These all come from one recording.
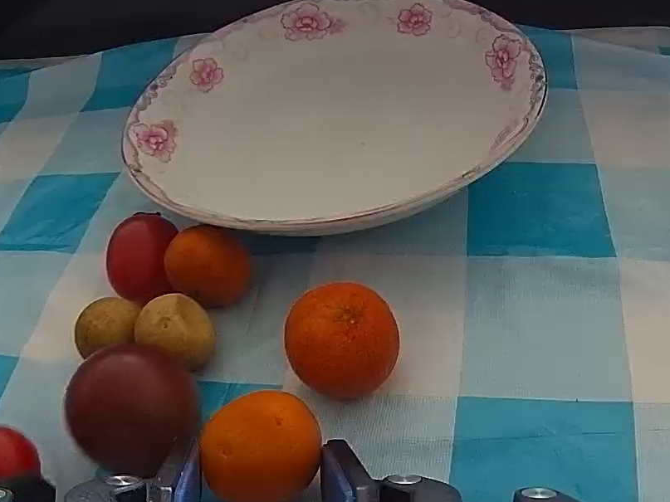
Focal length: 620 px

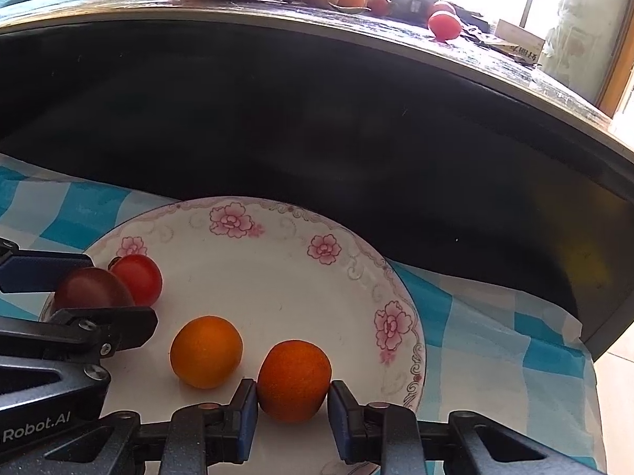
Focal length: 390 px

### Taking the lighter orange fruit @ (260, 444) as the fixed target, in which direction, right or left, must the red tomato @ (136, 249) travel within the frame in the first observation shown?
right

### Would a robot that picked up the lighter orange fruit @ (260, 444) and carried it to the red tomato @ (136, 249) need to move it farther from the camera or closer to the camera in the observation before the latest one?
farther

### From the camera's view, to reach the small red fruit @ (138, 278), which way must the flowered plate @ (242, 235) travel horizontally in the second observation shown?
left

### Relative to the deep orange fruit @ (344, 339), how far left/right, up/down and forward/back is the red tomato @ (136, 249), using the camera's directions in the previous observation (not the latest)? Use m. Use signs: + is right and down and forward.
(-0.071, -0.031, 0.056)

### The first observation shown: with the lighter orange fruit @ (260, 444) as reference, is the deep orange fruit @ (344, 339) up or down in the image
up

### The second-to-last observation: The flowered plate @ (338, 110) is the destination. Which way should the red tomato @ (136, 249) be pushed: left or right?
right

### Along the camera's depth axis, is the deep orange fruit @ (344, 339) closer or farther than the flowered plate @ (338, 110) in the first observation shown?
closer

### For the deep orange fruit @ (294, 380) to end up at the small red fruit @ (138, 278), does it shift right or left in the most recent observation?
left

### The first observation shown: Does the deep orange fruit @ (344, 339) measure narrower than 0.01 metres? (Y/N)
N

